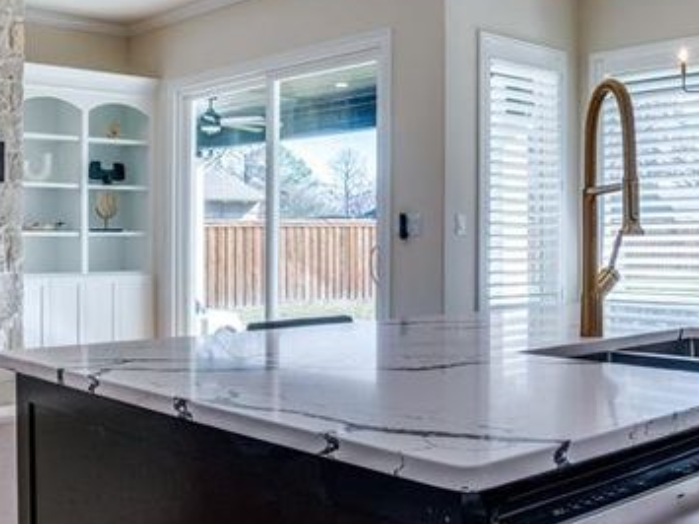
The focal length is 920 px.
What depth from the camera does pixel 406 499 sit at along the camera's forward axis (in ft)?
3.50

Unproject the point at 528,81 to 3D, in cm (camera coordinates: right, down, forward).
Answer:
(107, -109, 558)

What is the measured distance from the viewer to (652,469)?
1239 mm

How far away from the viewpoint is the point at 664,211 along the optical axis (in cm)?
559

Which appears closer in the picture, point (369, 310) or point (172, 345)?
point (172, 345)

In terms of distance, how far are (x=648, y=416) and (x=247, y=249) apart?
5.49 metres

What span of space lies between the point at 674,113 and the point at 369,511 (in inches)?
193

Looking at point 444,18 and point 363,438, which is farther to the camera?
point 444,18

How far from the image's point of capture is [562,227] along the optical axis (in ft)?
19.2

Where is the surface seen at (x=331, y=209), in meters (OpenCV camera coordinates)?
(-0.12, -0.34, 5.95)

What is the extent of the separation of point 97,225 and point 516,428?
21.2 ft

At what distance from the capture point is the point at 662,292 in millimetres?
5621

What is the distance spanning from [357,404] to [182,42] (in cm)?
617

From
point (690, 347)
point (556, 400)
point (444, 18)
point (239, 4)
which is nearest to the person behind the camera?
point (556, 400)

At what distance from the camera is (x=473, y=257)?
521cm

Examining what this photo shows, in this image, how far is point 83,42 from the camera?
290 inches

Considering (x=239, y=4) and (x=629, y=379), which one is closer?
(x=629, y=379)

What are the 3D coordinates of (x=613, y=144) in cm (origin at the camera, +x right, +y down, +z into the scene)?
(163, -73, 576)

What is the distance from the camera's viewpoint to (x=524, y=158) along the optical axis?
5.55 metres

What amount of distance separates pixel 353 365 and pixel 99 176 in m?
5.86

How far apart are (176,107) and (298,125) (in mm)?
1380

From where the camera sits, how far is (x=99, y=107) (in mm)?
7096

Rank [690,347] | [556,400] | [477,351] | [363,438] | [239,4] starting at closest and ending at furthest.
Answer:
1. [363,438]
2. [556,400]
3. [477,351]
4. [690,347]
5. [239,4]
